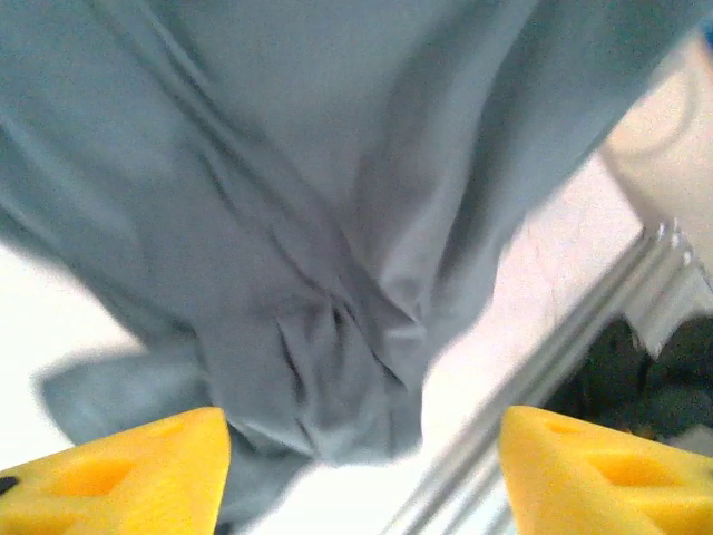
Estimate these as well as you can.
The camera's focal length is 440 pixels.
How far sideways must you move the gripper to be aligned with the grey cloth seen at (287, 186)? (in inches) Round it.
left by 2 inches

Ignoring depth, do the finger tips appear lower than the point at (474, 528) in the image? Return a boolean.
false

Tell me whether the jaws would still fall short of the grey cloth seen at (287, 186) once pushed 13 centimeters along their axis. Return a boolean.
true

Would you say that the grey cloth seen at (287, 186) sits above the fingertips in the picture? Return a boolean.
true

